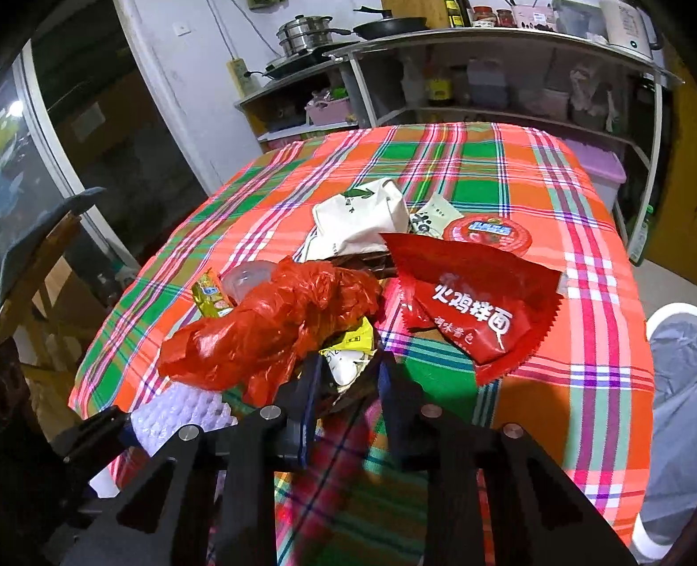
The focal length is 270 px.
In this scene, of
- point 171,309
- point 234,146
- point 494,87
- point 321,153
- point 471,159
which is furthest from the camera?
point 234,146

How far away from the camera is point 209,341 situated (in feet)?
0.35

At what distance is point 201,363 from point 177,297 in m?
0.19

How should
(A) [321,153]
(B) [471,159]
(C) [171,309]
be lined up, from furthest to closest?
1. (A) [321,153]
2. (B) [471,159]
3. (C) [171,309]

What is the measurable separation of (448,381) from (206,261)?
275 mm

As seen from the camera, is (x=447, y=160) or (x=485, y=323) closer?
(x=485, y=323)

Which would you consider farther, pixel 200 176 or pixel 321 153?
pixel 200 176

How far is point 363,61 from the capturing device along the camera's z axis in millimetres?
756

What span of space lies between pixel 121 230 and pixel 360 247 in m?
2.83

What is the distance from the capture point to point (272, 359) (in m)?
0.12

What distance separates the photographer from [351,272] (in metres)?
0.15

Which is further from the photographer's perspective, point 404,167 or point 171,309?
point 404,167

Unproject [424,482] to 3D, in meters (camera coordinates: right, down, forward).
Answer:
(0.033, 0.086, 0.092)

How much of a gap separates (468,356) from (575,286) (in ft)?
0.29

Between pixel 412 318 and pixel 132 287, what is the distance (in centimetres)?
41.2

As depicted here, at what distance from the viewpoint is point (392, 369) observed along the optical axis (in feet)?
0.34

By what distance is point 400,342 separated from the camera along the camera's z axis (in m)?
0.15

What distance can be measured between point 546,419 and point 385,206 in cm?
14.6

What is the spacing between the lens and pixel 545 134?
0.900ft

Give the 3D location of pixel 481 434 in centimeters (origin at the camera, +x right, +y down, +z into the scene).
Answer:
(4.1, 4.6, 6.6)

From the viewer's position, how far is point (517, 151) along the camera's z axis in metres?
0.26

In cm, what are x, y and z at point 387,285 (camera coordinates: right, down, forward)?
(2.6, 0.2, 18.0)

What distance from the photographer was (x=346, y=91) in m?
0.84
